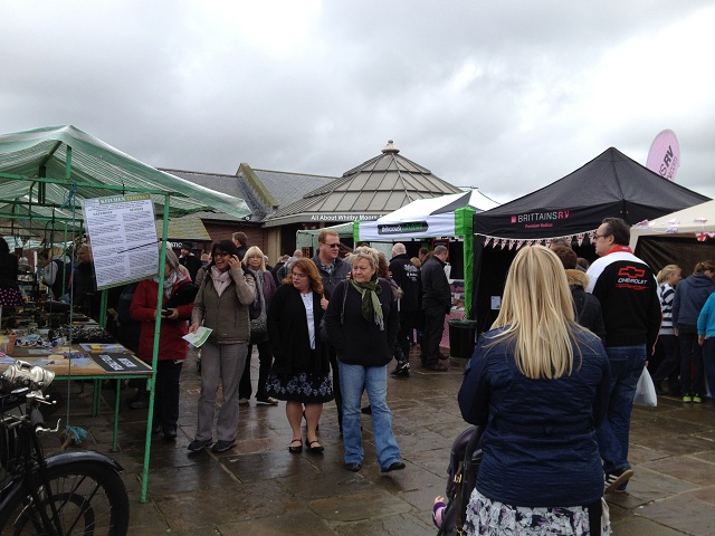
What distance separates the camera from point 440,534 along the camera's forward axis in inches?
103

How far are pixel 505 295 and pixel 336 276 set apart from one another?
12.2 feet

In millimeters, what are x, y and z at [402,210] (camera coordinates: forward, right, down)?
(13867, 993, -1262)

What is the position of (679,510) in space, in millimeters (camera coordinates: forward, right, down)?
(4133, 2108, 1589)

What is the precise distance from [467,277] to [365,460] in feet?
20.2

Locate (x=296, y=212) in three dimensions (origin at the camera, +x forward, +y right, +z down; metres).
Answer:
(25.77, -2.48, -2.25)

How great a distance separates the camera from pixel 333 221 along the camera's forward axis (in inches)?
930

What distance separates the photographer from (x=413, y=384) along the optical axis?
8195 millimetres

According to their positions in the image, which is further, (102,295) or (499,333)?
(102,295)

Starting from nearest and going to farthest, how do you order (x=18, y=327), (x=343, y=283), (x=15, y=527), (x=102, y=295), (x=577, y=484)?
(x=577, y=484)
(x=15, y=527)
(x=343, y=283)
(x=18, y=327)
(x=102, y=295)

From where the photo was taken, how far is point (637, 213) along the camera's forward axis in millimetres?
8211

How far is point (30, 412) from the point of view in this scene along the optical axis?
2.71 metres

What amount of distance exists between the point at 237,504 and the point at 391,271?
6023 millimetres

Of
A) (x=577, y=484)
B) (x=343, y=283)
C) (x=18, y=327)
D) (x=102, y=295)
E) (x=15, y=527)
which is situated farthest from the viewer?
(x=102, y=295)

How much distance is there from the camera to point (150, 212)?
4184mm

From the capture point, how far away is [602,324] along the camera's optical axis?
14.1 ft

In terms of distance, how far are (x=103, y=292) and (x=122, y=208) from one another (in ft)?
11.8

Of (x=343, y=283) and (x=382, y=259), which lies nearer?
(x=343, y=283)

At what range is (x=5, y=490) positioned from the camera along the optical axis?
2.66 m

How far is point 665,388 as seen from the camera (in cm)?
858

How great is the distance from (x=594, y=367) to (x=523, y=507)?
535 mm

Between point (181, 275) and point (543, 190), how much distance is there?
21.1 ft

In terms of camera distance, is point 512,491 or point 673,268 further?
point 673,268
